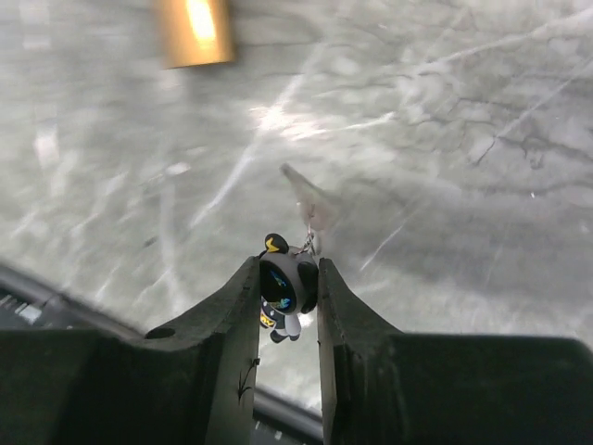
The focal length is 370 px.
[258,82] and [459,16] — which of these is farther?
[258,82]

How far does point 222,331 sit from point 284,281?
0.188ft

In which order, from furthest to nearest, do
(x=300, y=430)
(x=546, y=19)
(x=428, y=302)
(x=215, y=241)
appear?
(x=300, y=430)
(x=215, y=241)
(x=428, y=302)
(x=546, y=19)

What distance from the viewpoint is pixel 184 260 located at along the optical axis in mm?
214

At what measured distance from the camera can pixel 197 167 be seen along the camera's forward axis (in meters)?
0.183

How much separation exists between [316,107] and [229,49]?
0.042m

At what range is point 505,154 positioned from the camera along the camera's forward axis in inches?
5.44

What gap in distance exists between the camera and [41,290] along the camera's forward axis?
0.912 feet

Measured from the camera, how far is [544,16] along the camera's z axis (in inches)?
4.61

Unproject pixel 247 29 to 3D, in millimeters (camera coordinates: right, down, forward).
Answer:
(-22, -77, 146)

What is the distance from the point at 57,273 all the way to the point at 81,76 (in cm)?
15.0

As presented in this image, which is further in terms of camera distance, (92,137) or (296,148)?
(92,137)

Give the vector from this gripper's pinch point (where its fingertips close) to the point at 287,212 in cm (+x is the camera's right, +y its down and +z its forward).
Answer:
(-0.2, -2.2, 2.9)

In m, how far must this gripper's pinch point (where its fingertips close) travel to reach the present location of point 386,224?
0.049

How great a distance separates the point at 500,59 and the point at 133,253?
0.214 meters

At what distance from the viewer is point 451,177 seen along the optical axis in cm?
14.8

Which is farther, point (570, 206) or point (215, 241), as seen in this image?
point (215, 241)

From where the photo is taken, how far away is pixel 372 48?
0.136 m

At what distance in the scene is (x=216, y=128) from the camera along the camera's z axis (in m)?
0.170

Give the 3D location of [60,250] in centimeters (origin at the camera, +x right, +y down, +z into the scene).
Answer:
(-16.5, 2.1, 24.6)

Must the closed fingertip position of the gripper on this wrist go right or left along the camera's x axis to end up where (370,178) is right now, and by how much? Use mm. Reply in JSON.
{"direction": "right", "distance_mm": 34}

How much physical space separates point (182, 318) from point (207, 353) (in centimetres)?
2.6

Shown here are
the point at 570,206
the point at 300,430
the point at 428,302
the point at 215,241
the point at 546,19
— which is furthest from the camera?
the point at 300,430

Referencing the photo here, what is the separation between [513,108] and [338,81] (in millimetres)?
66

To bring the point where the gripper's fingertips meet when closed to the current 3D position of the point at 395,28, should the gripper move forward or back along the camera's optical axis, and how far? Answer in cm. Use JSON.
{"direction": "back", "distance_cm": 1.8}

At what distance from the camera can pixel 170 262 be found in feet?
0.717

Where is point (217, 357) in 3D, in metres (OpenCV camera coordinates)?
(-0.017, 0.027, 0.071)
